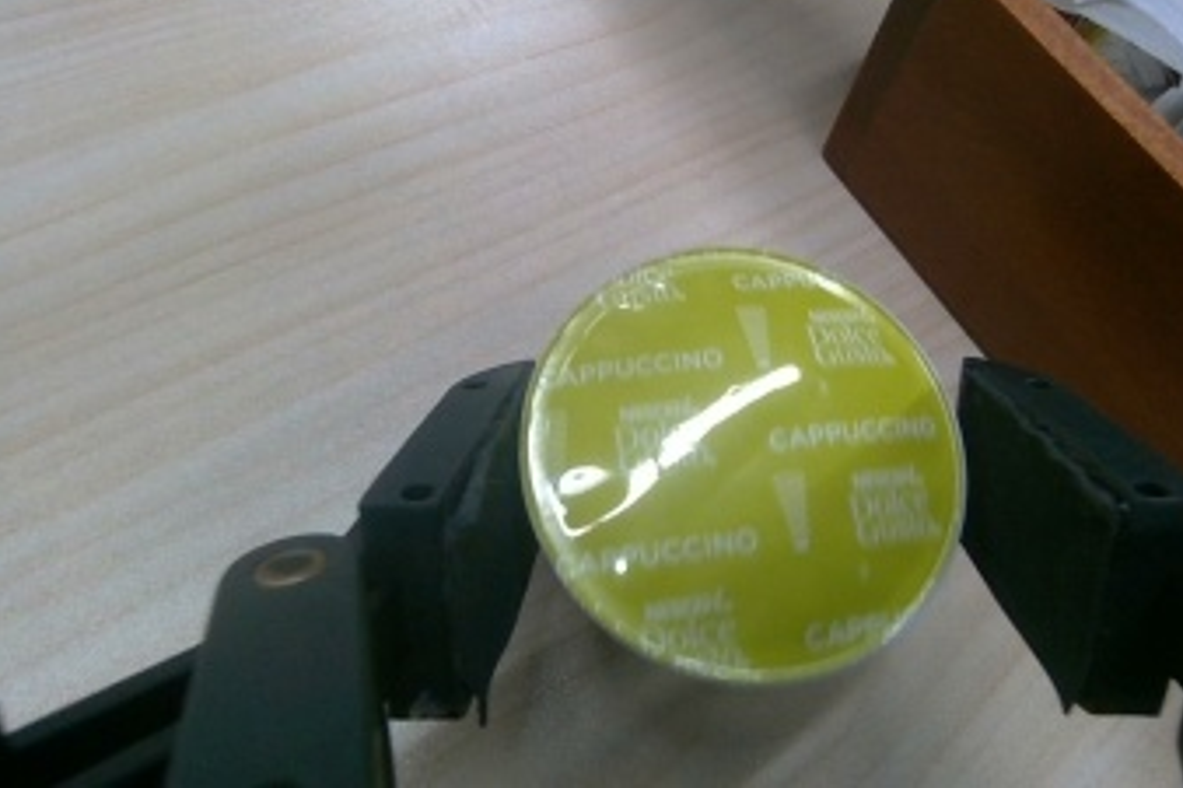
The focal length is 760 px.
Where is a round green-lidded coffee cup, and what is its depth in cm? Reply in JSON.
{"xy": [743, 453], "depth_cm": 7.9}
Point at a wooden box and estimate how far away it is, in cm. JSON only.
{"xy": [1121, 267], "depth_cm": 10.9}
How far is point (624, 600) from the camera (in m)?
0.074
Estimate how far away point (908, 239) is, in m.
0.145
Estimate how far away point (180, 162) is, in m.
0.132
